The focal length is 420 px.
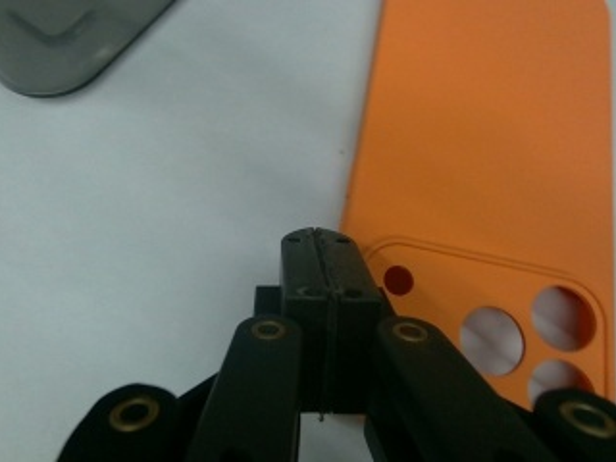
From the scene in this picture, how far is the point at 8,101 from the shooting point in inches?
4.85

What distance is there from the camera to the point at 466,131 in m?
0.134

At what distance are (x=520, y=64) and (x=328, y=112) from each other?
0.065 m

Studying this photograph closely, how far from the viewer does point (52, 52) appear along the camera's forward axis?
0.128 metres

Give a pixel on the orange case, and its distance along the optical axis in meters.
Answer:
(489, 145), 0.134 meters

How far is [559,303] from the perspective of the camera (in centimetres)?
12.9

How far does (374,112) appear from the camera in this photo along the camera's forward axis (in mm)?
133

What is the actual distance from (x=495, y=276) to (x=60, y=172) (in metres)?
0.132

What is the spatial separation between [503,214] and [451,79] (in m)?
0.046

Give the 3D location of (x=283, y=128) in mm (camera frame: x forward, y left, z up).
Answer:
(133, 8, 33)

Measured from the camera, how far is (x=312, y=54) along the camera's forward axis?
0.466ft

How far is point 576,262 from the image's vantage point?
0.422ft

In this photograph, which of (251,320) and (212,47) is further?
(212,47)

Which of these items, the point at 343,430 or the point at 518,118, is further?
the point at 518,118

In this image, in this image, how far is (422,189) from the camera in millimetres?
128

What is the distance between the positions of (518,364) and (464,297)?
0.072ft

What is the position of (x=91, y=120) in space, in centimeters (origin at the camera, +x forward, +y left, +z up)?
(12.5, 6.8, 3.5)

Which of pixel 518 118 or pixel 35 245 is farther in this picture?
pixel 518 118
